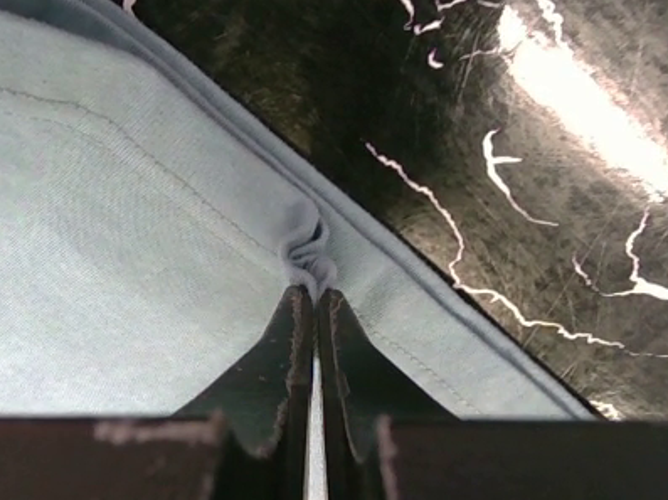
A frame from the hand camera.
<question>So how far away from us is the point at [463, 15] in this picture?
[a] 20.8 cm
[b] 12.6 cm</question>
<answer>b</answer>
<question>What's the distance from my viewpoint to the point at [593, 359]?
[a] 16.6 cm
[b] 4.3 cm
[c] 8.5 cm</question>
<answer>a</answer>
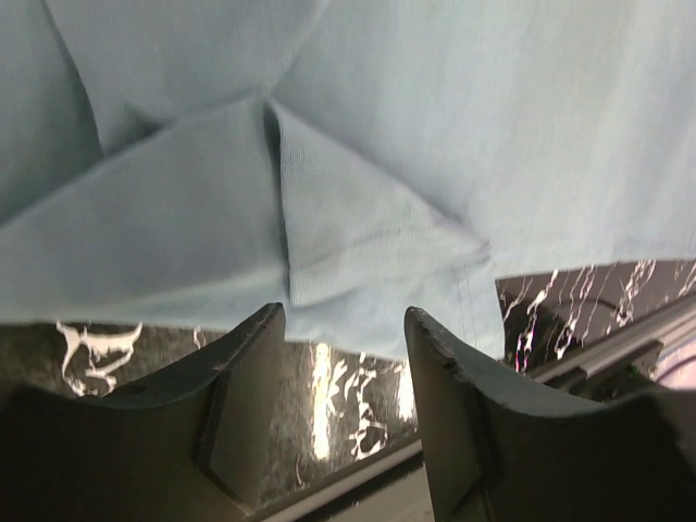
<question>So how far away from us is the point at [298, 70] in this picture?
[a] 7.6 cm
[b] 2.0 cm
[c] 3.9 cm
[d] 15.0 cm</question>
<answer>d</answer>
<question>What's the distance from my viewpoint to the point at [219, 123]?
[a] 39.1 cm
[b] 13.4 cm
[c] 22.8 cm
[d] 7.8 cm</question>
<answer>b</answer>
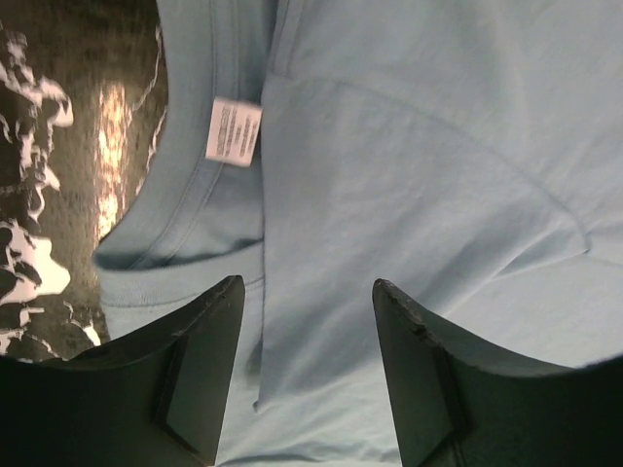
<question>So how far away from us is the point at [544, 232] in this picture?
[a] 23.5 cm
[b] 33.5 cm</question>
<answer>a</answer>
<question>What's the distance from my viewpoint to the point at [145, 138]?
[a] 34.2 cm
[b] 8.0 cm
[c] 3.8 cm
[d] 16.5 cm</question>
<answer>d</answer>
